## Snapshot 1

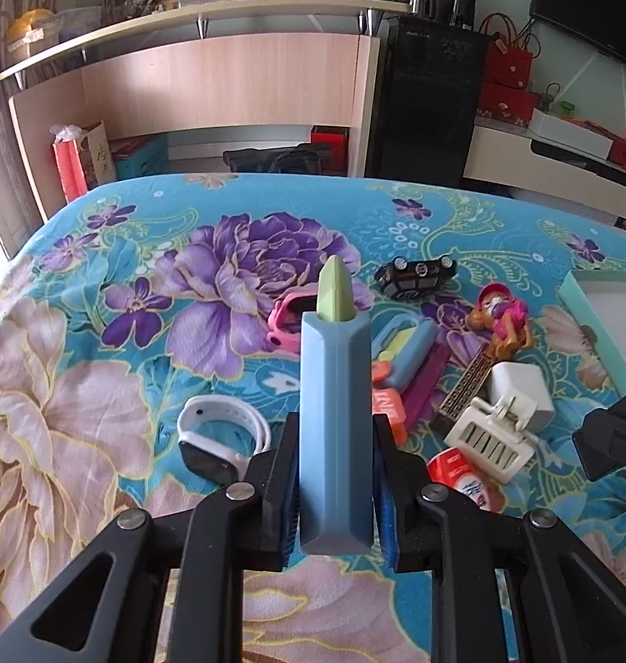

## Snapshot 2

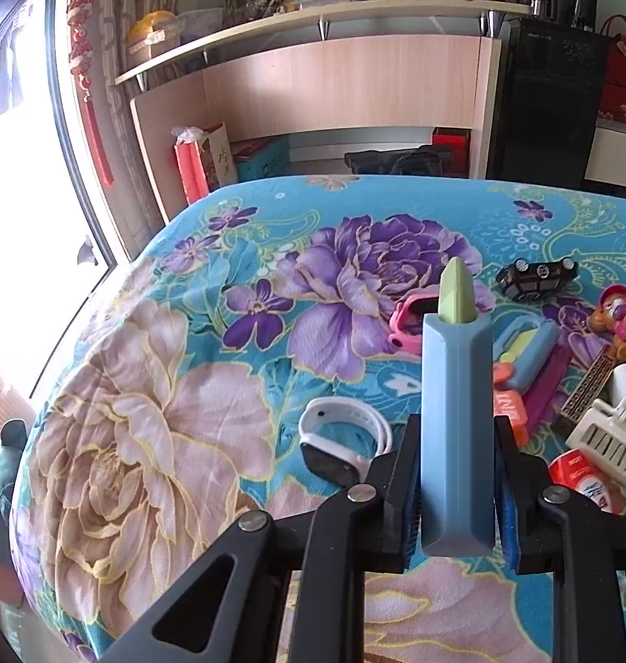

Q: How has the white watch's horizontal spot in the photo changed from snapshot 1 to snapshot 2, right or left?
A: right
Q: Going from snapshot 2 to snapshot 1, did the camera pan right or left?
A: right
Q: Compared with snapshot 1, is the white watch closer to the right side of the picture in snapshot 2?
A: yes
